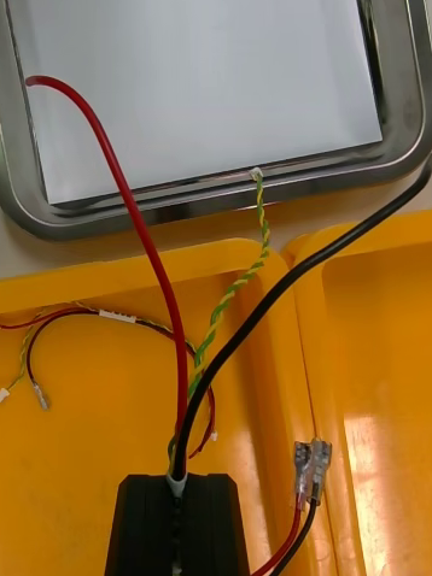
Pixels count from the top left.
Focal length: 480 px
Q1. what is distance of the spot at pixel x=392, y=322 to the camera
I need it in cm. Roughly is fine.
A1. Roughly 32 cm.

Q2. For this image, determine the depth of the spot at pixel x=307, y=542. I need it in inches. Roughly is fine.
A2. It's about 10 in away.

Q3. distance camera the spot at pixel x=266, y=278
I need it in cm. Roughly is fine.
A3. About 24 cm from the camera.

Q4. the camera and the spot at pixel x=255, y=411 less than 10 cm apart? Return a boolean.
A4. False

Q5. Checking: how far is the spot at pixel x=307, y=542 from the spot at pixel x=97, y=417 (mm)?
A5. Looks like 143 mm.

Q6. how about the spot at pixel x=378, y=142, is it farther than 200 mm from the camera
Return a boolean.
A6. True

